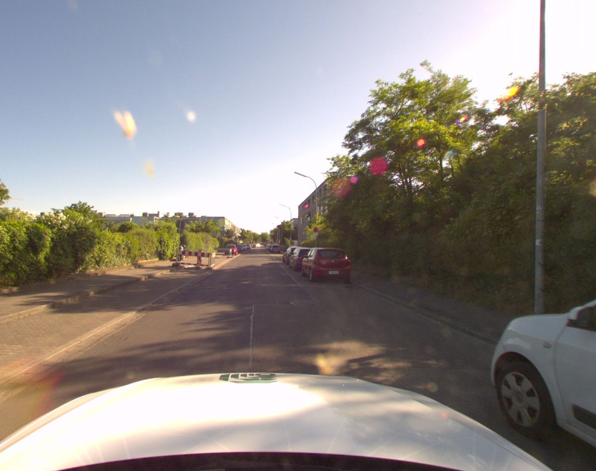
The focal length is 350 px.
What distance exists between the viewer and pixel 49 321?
620 cm

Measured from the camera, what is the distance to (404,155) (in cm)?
1536

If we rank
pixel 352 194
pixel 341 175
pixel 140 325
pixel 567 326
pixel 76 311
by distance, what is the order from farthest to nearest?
pixel 341 175
pixel 352 194
pixel 76 311
pixel 140 325
pixel 567 326

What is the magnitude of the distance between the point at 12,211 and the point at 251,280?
34.2 meters

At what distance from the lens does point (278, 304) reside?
28.8ft

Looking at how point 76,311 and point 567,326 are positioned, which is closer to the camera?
point 567,326

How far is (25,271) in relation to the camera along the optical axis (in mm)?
8852

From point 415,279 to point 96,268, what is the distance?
13111mm

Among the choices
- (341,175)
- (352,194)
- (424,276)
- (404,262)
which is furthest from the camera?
(341,175)

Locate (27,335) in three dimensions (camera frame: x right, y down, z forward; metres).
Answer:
(-4.61, 1.68, 5.20)

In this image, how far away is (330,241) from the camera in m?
31.1

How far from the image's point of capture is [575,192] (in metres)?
9.12

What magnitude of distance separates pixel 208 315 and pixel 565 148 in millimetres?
7844

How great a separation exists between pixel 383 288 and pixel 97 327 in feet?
32.4

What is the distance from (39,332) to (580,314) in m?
7.22

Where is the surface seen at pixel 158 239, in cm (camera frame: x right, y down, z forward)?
(-982, 31, 2292)

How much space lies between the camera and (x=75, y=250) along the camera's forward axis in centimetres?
1157

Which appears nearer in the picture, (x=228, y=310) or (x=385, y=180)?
(x=228, y=310)

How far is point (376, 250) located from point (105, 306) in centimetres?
1375

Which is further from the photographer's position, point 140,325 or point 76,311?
point 76,311

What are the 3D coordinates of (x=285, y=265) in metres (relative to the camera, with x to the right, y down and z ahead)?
(-1.09, 2.28, 26.56)

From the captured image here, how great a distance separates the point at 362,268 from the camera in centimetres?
1954

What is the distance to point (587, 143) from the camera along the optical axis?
271 inches
